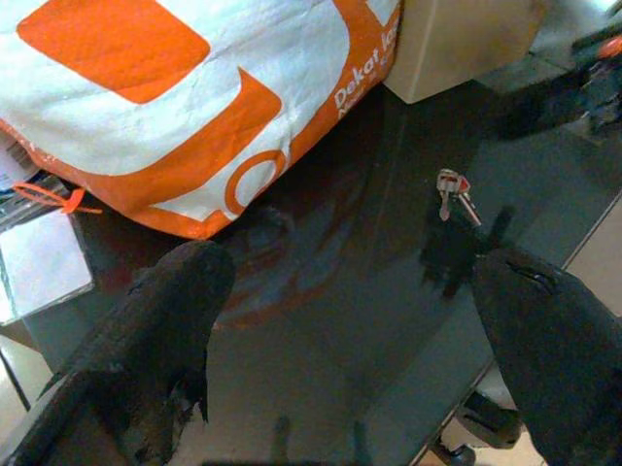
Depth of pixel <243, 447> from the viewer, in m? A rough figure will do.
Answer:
Roughly 0.23 meters from the viewpoint.
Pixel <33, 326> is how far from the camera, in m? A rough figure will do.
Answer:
Estimated at 0.27 meters.
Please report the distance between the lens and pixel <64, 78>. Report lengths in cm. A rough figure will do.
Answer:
The depth is 18 centimeters.
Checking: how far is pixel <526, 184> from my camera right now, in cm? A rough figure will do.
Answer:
Depth: 34 centimeters.
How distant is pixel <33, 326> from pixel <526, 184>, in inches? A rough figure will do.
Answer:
The distance is about 16 inches.
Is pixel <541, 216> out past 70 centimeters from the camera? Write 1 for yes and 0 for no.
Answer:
0
